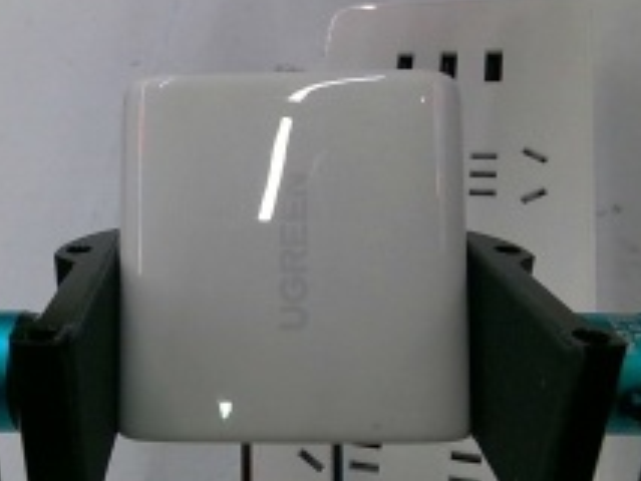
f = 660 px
[request] Where along the depth axis is pixel <413, 302>, counting from the camera?
[reply] approx. 7.9 cm
[request] In the actual world, pixel <254, 94> is how far from pixel <431, 157>?
[reply] approx. 2.3 cm
[request] Find the distance between pixel <19, 199> and the camera.
[reply] approx. 27.0 cm
[request] How far does the camera sit from pixel <254, 94>?
[reply] approx. 8.0 cm
[request] Relative to the camera, is pixel <88, 100> nearer than pixel <431, 157>? True or false?
[reply] false
[request] how far away is pixel <413, 395> from the camera in this shot
[reply] approx. 7.8 cm
